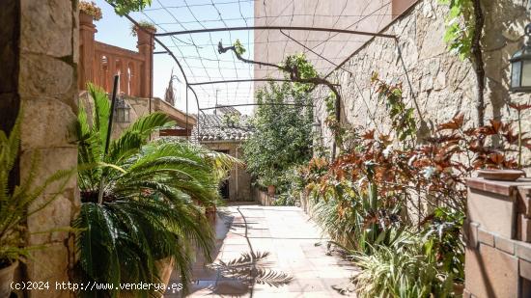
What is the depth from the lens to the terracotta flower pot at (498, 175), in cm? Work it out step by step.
Edge pixels: (477, 173), (524, 174)
Physical span across the line of sight ≈ 22.1 cm
Apparent span = sqrt((524 - 477)^2 + (174 - 173)^2) = 47 px
Focal length ≈ 370 px
Depth = focal length * physical span / apparent span = 370 * 22.1 / 47 = 174.0 cm
